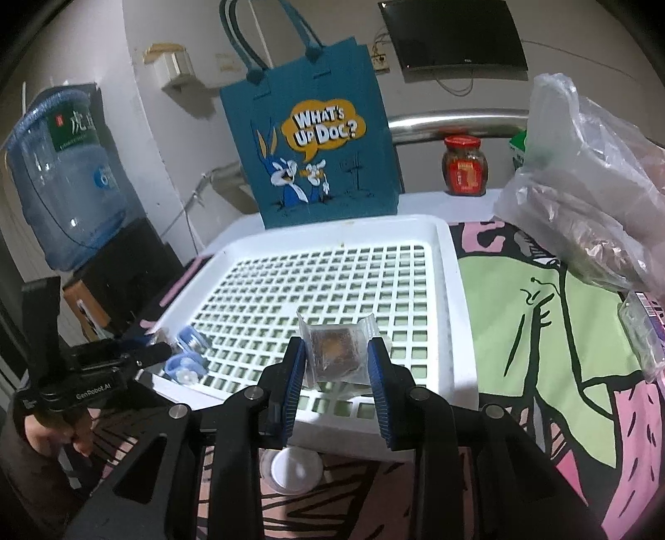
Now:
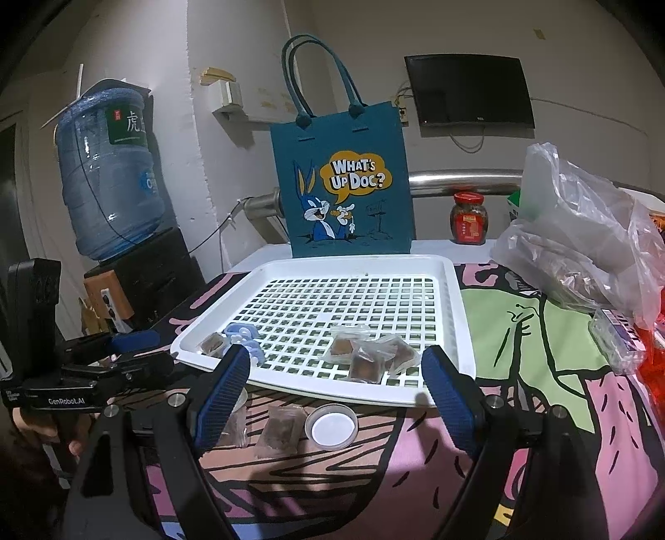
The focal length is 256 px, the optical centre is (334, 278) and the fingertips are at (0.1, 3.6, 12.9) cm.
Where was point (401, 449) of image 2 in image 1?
[374, 498]
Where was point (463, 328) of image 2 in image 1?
[460, 317]
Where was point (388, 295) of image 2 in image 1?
[368, 272]
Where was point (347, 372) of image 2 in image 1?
[309, 391]
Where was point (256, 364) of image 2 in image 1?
[209, 382]
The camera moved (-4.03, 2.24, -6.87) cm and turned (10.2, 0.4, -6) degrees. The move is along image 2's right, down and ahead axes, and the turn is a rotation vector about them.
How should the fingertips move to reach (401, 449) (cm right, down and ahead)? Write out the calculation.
Same point in image 1: (374, 498)
Lens distortion: too large to triangulate
Depth by eye ~ 15.2 cm
Right of the camera ~ 4.9 cm
Down from the camera ~ 12.5 cm
From the fingertips = (right, down, depth) - fingertips = (4.9, 12.5, 15.2) - (0.1, 3.6, 12.9) = (4.8, 8.9, 2.3) cm
Between the fingers? no
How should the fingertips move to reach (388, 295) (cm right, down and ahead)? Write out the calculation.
Same point in image 1: (368, 272)
Lens distortion: small
Without the rotation = (368, 272) rotated by (-10.2, -0.4, 6) degrees = (365, 321)
Shift in y = 321 - 295 = 26 px
Pixels from centre = 321 - 278 = 43 px
Depth = (focal length * move down - pixels from centre * move ahead) / shift = (256 * 2.24 - 43 * (-6.87)) / 26 = (573.44 - (-295.41)) / 26 = 868.85 / 26 = 33.4 cm
Right of the camera ~ 7.2 cm
Down from the camera ~ 2.2 cm
From the fingertips = (right, down, depth) - fingertips = (7.2, 2.2, 33.4) - (0.1, 3.6, 12.9) = (7.1, -1.4, 20.5) cm
Between the fingers? no
